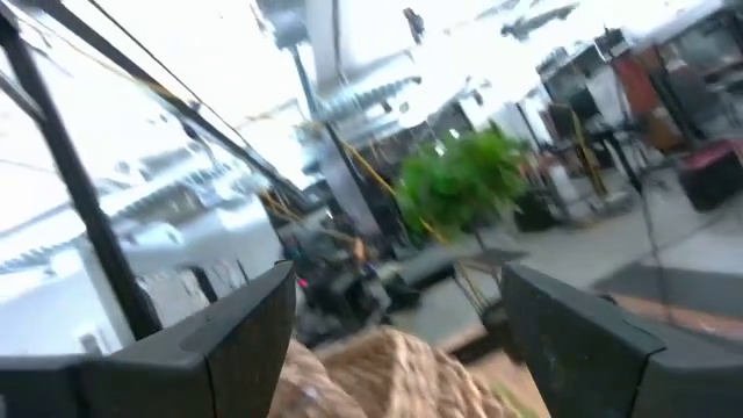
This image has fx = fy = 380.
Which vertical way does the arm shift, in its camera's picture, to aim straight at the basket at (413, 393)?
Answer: As shown by the wrist cam, the gripper reaches the basket at (413, 393) in aim by moving down.
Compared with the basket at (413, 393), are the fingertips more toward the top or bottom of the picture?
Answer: The fingertips are nearer the top of the picture than the basket at (413, 393).
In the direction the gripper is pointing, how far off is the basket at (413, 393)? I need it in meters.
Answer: Counting only the direction the gripper points, the basket at (413, 393) is ahead of the jaw tips by 0.099 meters.
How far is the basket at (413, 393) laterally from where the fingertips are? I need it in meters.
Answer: Centering the tool tip on the basket at (413, 393) calls for a sideways translation of 0.020 meters to the right.
